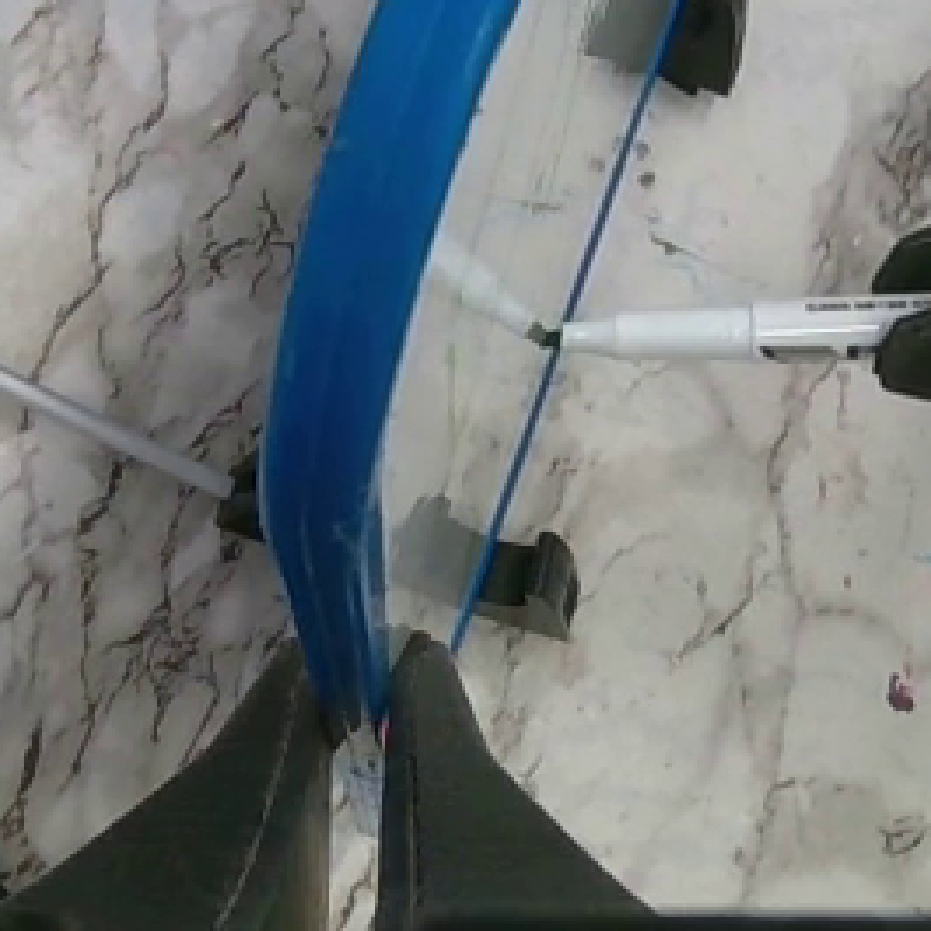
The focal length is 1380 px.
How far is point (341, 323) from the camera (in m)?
0.094
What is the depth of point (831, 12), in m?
0.356
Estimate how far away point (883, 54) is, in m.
0.361
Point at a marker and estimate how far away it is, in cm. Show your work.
Position in the image: (817, 327)
Edge pixels: (561, 337), (890, 327)
Size in pixels = sqrt((890 - 561)^2 + (337 - 327)^2) = 329 px
Real size ≈ 5.0 cm
Depth = focal length * real size / size in pixels = 1380 * 5.0 / 329 = 21.0 cm
